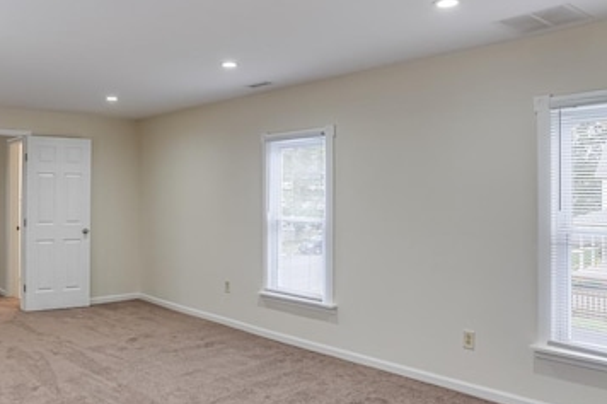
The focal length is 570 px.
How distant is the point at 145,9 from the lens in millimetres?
2965

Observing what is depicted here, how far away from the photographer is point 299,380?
4.22 meters

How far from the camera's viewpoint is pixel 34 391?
3.73 m

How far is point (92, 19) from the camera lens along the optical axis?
3.08 meters

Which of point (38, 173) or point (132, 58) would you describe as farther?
point (38, 173)

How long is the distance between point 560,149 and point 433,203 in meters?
0.90

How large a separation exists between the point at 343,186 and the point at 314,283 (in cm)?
93

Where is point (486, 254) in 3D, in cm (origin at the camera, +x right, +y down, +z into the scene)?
(119, 34, 404)

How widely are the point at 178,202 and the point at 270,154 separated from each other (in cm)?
164

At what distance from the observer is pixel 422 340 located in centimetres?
437

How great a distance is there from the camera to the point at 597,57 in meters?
3.55

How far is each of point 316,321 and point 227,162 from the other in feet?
6.23

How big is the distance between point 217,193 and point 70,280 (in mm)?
2194

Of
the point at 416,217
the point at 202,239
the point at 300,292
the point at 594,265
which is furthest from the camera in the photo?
the point at 202,239

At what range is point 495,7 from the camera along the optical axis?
126 inches

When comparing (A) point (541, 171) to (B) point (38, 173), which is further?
(B) point (38, 173)

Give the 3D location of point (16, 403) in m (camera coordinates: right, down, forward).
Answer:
(-1.86, 1.31, 3.50)

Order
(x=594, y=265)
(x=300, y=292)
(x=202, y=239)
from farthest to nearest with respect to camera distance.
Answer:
(x=202, y=239)
(x=300, y=292)
(x=594, y=265)

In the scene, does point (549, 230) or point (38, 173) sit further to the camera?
point (38, 173)

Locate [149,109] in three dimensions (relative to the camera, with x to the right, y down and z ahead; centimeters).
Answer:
(-180, -107, 639)

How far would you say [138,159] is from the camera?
719 cm

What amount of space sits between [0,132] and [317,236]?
3.79m

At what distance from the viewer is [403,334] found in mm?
4468
